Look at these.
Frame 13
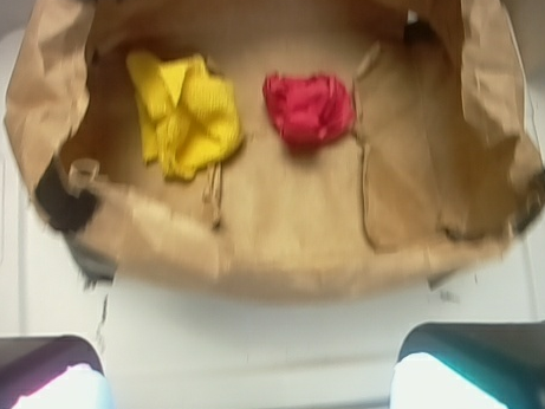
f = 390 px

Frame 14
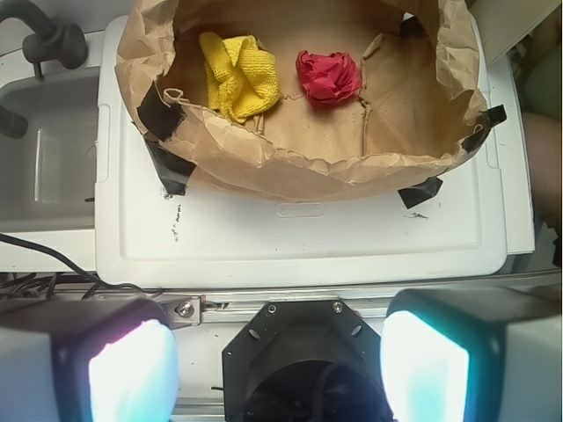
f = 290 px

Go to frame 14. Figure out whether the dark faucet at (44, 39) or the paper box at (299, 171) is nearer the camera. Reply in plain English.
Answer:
Of the paper box at (299, 171) and the dark faucet at (44, 39), nearest the camera position is the paper box.
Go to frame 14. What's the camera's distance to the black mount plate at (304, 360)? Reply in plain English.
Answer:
The camera depth at the black mount plate at (304, 360) is 19.1 cm.
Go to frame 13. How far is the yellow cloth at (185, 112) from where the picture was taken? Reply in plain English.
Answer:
The depth of the yellow cloth at (185, 112) is 24.0 cm.
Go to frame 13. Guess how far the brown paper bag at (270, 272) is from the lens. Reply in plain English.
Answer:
The range from the camera to the brown paper bag at (270, 272) is 13.6 cm.
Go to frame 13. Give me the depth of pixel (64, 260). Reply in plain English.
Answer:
Seen from the camera, pixel (64, 260) lies at a depth of 25.4 cm.
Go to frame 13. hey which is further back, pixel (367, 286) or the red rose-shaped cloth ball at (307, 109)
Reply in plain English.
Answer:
Ranking pixel (367, 286) and the red rose-shaped cloth ball at (307, 109) by depth, the farther comes out as the red rose-shaped cloth ball at (307, 109).
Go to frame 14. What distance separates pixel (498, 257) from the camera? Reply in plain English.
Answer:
Measured from the camera, pixel (498, 257) is 26.7 cm away.
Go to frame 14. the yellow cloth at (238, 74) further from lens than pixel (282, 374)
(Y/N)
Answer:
Y
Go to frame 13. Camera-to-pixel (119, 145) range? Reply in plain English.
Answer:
By my estimate, pixel (119, 145) is 26.9 cm from the camera.
